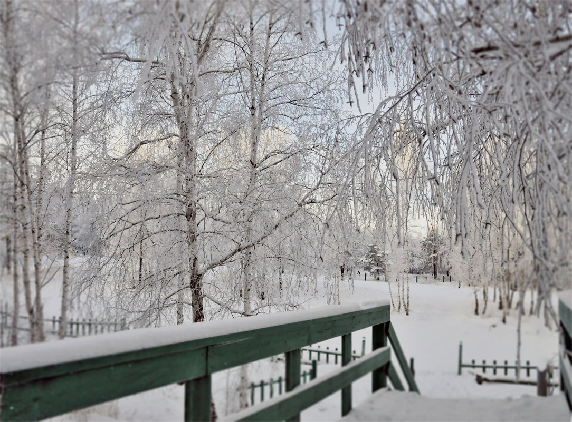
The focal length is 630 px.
Q: Say which is more distant from the camera: point (x=3, y=264) or the wooden plank @ (x=288, y=339).
A: wooden plank @ (x=288, y=339)
Q: Give the depth of point (x=172, y=361) relative to the camera. Use metres. Digits only.
A: 4.2
Q: Taking 10 m as the threshold, is point (x=27, y=283) beyond it from the camera?
A: no
